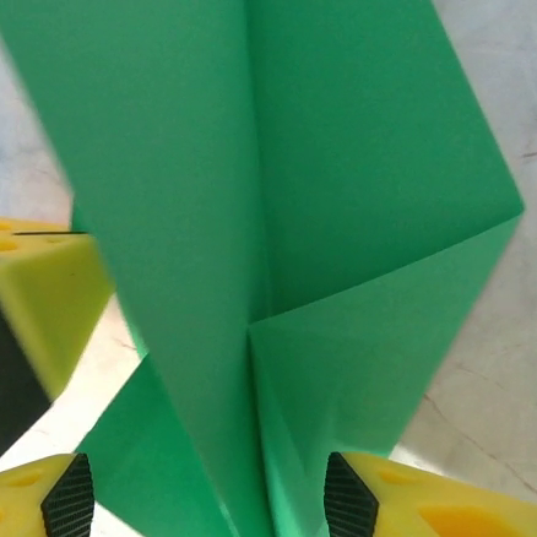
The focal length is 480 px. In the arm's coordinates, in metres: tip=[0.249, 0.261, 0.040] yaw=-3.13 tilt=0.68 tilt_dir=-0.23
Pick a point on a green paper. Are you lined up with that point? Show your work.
Green paper: at (286, 171)
Going straight down, the gripper lands at: (234, 455)
Gap right in the picture ≈ -0.001 m
Gap up in the picture ≈ 0.056 m
Picture right, in the arm's axes = (cos(yaw), sin(yaw)) = (cos(-3.13), sin(-3.13)) = (-1.000, -0.012)
Picture up, in the arm's axes = (-sin(yaw), cos(yaw)) = (0.012, -1.000)
Move = gap right × picture right + gap up × picture up = -0.001 × (-1.000, -0.012) + 0.056 × (0.012, -1.000) = (0.002, -0.056) m
Goal = tip + move = (0.249, 0.261) + (0.002, -0.056) = (0.251, 0.205) m
Length of the move = √(0.002² + (-0.056)²) = 0.056 m
Lined up (within 0.02 m)? 0.056 ≥ 0.02, so no
